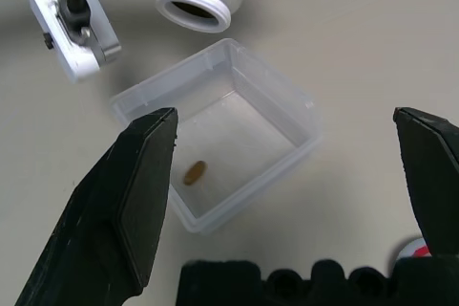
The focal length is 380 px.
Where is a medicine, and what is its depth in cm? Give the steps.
Location: (197, 171)
Endpoints: (184, 184), (205, 163)
Size in pixels = √((205 - 184)² + (184 - 163)²) = 30 px
True size ≈ 2.0 cm
Distance = focal length · true size / size in pixels = 380 · 2.0 / 30 = 25.3 cm
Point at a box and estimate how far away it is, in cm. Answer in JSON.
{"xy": [247, 122], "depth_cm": 28.4}
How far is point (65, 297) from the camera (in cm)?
6.3
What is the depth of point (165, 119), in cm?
11.2
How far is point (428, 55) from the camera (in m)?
0.302
